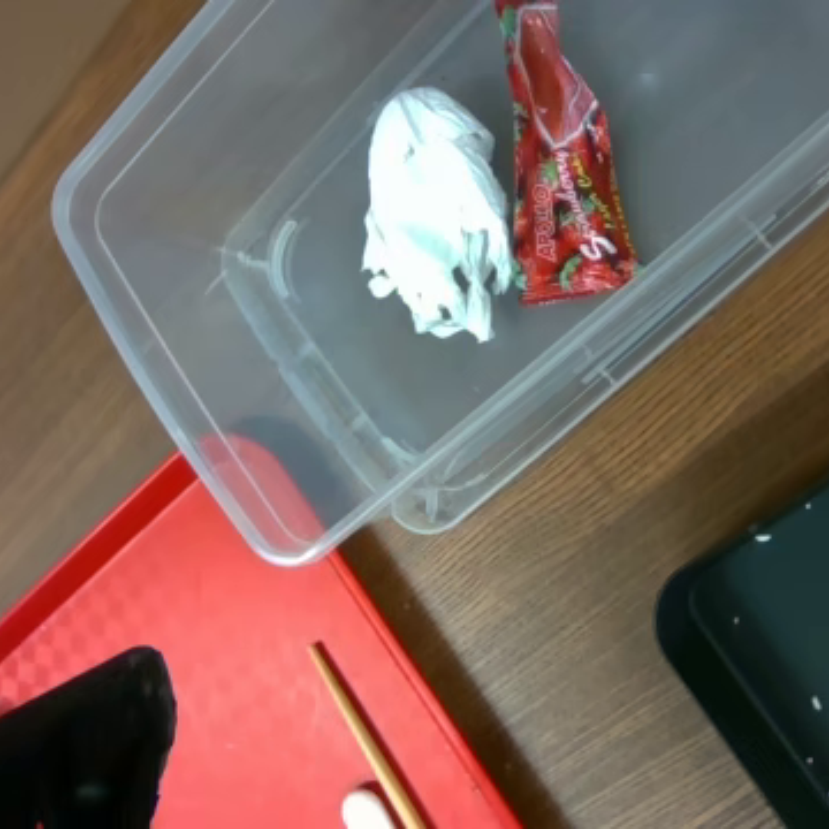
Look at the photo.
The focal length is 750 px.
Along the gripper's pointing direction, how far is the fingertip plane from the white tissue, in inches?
10.0
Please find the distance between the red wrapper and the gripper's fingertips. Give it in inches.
10.1
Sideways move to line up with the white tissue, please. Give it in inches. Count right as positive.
-1.7
